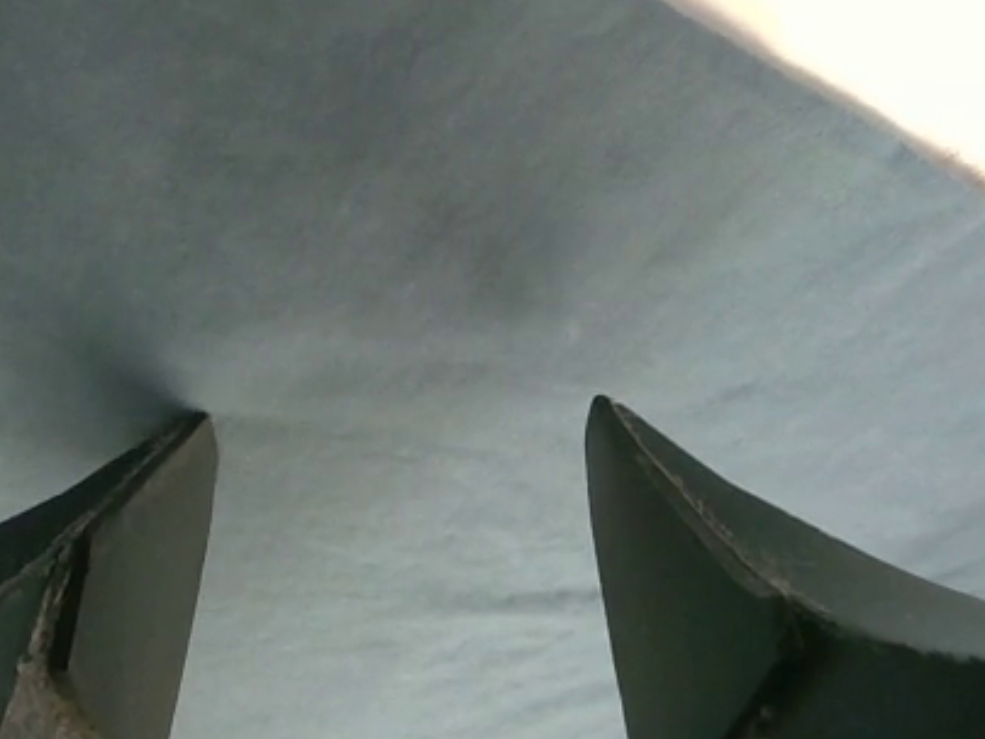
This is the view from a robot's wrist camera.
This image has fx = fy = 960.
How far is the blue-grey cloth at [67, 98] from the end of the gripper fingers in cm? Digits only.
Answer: 7.0
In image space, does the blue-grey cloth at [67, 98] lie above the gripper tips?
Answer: yes
